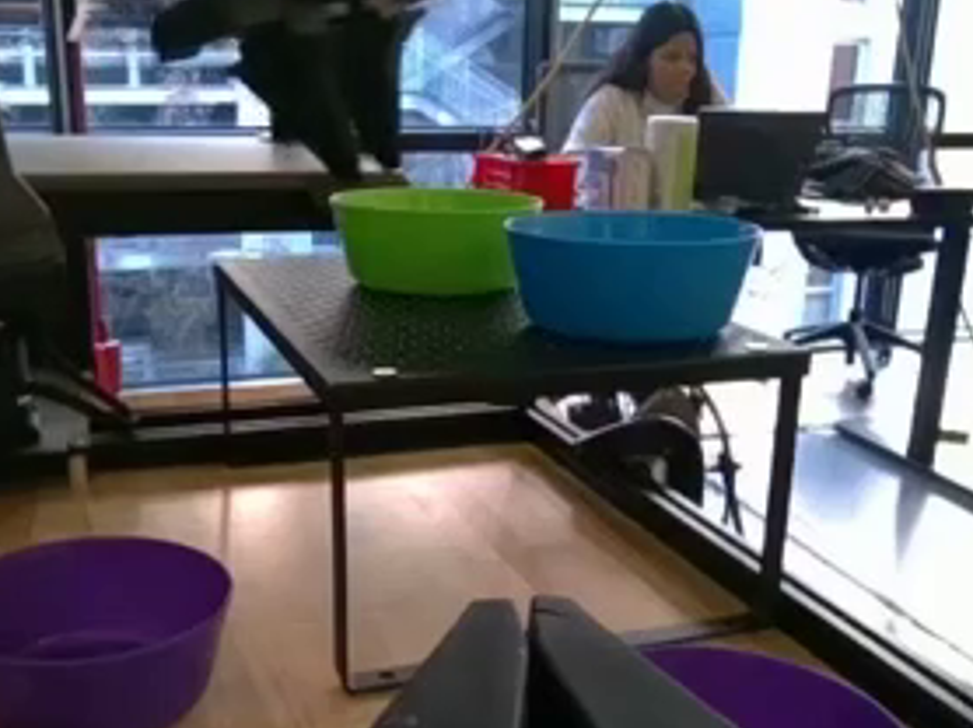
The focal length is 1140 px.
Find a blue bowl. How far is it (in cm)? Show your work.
Pixel: (631, 274)
Opposite edges: (519, 280), (743, 280)
Size in pixels = 743 - 519 = 224 px
True size ≈ 9.9 cm
Depth = focal length * true size / size in pixels = 1140 * 9.9 / 224 = 50.4 cm
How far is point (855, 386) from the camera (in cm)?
361.8
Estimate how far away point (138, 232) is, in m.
1.18
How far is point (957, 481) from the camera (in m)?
3.05
